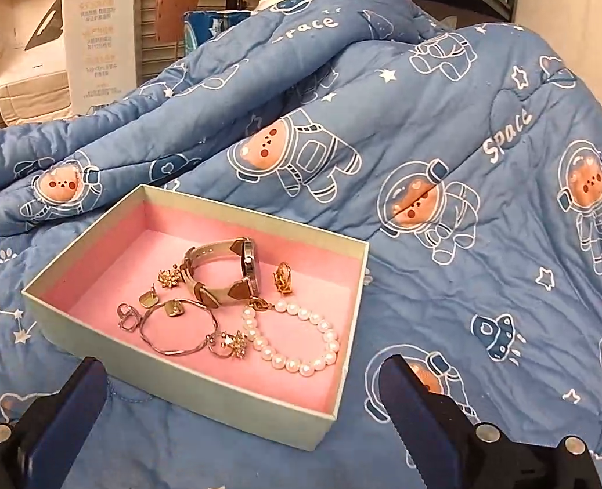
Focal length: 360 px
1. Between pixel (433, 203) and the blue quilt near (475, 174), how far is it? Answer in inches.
Roughly 2.0 inches in a straight line.
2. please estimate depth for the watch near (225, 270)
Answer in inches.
That's 11.3 inches.
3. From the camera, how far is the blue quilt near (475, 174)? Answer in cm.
Looks like 30.1 centimeters.
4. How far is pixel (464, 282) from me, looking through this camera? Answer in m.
The depth is 0.306 meters.
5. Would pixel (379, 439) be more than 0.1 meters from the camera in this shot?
yes
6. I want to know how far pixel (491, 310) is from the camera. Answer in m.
It's 0.292 meters away.
